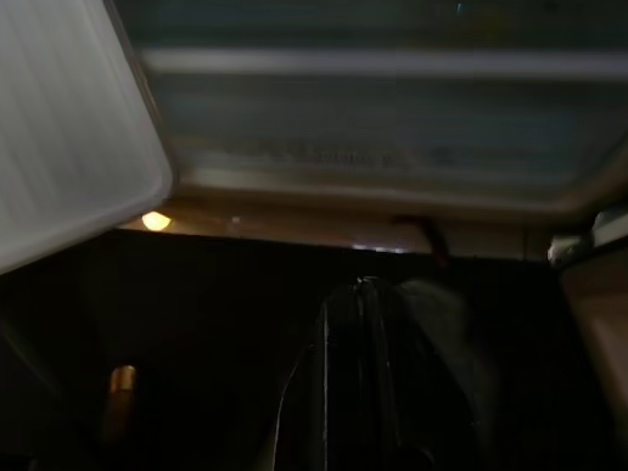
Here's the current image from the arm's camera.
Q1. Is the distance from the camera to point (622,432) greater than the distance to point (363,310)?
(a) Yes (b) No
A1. a

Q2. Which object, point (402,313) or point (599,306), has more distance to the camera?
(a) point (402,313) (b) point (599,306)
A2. b

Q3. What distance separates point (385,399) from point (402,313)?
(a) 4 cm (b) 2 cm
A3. b

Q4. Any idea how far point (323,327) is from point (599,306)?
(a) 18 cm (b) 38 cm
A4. b

